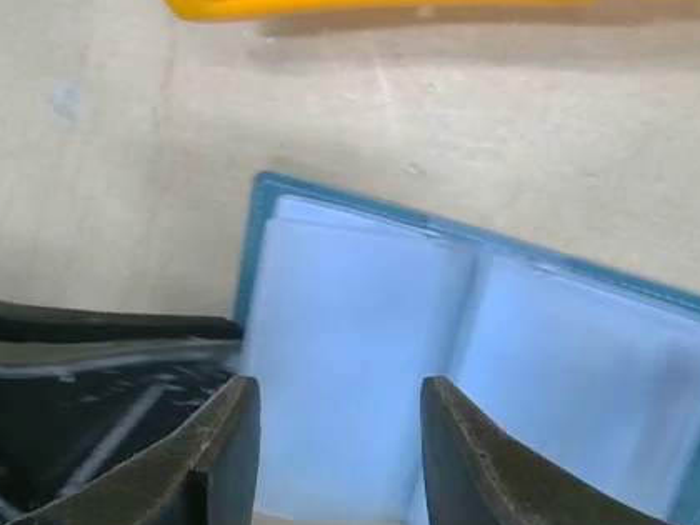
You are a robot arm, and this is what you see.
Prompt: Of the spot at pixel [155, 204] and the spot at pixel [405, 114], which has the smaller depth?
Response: The spot at pixel [405, 114], I think.

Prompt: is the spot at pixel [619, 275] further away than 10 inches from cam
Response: No.

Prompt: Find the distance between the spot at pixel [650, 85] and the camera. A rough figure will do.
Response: I'd estimate 7 inches.

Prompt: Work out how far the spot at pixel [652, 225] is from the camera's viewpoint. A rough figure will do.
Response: Estimated at 8 inches.

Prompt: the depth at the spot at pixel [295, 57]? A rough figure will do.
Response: Looks like 9 inches.

